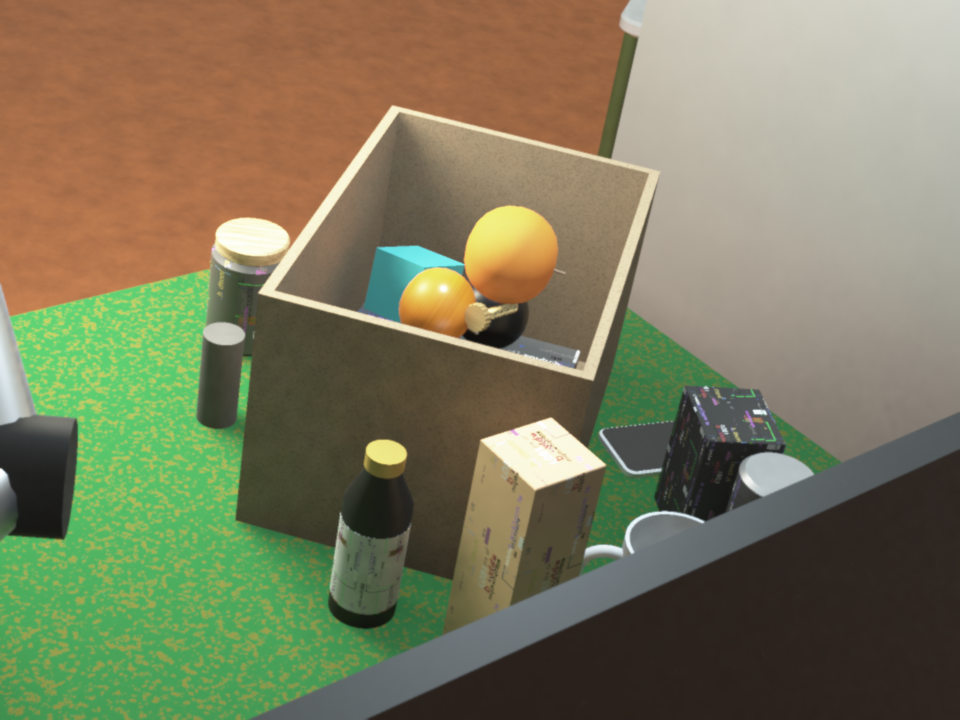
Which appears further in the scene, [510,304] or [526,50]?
[526,50]

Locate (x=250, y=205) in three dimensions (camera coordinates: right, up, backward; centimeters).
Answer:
(-44.3, 29.8, -319.5)

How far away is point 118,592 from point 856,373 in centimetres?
89.3

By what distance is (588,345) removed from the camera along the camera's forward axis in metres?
1.639

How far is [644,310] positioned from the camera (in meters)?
2.053

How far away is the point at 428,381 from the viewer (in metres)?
1.253

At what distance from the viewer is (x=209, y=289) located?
1.550 meters

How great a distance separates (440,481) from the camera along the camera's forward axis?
1.298 metres

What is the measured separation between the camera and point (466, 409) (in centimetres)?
125.8

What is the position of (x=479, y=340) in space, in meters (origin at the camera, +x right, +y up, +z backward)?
(0.000, 0.017, -1.456)

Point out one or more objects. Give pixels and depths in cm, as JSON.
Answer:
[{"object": "bottle", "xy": [372, 540], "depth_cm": 123.3}]

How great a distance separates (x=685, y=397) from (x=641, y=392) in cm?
21.2

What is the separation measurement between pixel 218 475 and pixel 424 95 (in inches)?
96.31

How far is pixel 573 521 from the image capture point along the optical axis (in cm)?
118.0

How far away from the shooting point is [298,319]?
1251mm

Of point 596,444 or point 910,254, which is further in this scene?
point 910,254

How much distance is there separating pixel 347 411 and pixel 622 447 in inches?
13.39

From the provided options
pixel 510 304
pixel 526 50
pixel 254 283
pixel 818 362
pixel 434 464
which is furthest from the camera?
pixel 526 50
